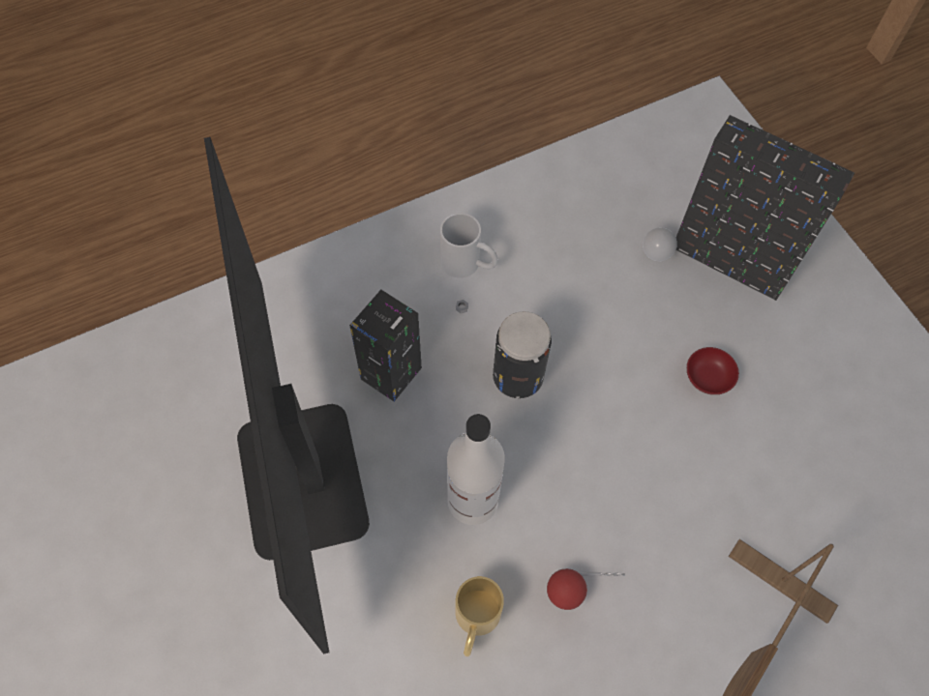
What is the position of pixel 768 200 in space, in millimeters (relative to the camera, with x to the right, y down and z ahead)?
(449, -218, 1388)

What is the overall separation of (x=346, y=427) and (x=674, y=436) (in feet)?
1.662

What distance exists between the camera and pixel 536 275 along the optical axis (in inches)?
62.31

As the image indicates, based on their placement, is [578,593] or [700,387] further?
[700,387]

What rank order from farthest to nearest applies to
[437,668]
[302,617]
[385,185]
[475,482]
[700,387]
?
[385,185], [700,387], [437,668], [475,482], [302,617]

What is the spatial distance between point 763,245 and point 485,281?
1.468 ft

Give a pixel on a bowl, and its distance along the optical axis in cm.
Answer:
(712, 370), 150.3 cm

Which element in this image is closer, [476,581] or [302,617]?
[302,617]

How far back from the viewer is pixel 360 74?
2555 mm

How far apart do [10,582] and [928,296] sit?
6.718ft

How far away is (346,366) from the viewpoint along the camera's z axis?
1.502 metres

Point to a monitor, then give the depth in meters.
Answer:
[285,441], 1.199 meters

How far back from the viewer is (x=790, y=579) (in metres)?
1.348

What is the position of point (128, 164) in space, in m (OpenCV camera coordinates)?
(-0.861, -0.470, 2.411)

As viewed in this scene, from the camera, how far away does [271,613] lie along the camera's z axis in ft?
4.360

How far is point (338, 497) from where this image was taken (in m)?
1.395

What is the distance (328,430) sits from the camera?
1.442m

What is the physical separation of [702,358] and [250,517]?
2.438 feet

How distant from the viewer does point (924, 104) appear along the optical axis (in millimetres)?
2535
